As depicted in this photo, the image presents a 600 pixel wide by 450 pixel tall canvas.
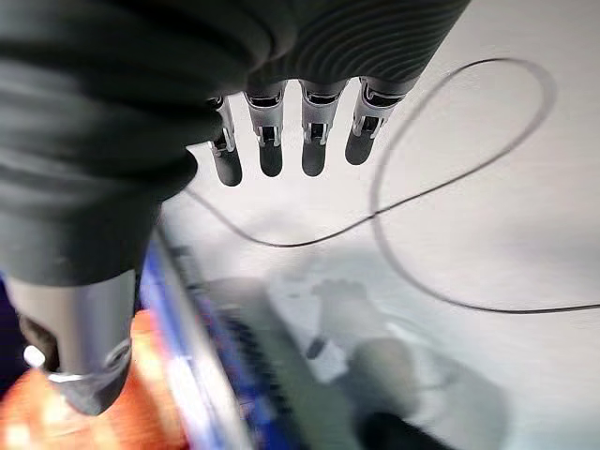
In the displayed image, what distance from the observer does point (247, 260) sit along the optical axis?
568 millimetres

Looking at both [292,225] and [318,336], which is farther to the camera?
[292,225]

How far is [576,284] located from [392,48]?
544 mm

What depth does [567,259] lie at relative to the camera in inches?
17.45

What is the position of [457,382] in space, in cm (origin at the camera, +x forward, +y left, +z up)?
(41.5, -24.5, -20.5)

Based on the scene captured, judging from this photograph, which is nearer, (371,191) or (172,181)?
(172,181)

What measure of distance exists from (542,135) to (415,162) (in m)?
0.226

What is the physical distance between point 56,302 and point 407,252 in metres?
0.519

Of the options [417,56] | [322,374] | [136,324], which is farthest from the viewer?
[322,374]

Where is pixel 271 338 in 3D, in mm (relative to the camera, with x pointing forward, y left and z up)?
(501, 23, -172)

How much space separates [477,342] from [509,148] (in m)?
0.365

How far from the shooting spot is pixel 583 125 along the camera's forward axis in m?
0.529

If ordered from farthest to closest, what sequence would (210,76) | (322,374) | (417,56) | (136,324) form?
(322,374) > (136,324) > (417,56) > (210,76)

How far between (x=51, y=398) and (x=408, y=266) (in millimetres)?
483

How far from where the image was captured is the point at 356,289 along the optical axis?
50.3 cm

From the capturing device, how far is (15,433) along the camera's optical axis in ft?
0.725

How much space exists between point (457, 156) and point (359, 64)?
58.1 centimetres

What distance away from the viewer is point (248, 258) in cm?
56.9

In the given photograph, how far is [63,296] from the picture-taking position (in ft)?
0.204

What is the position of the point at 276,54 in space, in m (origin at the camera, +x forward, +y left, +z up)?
(0.068, 0.002, 0.042)

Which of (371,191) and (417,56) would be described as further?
(371,191)

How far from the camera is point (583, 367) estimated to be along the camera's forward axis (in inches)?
15.15

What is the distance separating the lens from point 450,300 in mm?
462
